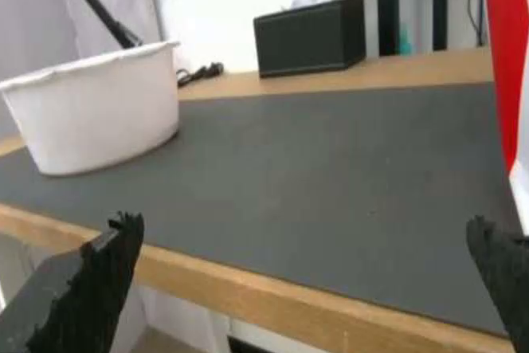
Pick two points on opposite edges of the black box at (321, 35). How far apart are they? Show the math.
Physical size ≈ 22.6 cm
Opposite edges: (255, 43), (364, 30)
Size in the image = sqrt((364 - 255)^2 + (43 - 30)^2) = 110 px
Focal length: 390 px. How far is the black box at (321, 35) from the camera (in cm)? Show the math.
Distance = focal length * physical size / size in the image = 390 * 22.6 / 110 = 80.1 cm
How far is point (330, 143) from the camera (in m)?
0.43
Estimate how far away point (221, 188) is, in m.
0.38
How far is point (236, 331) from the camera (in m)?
1.44
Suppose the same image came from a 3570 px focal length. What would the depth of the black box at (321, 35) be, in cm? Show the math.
Distance = focal length * physical size / size in the image = 3570 * 22.6 / 110 = 733.5 cm
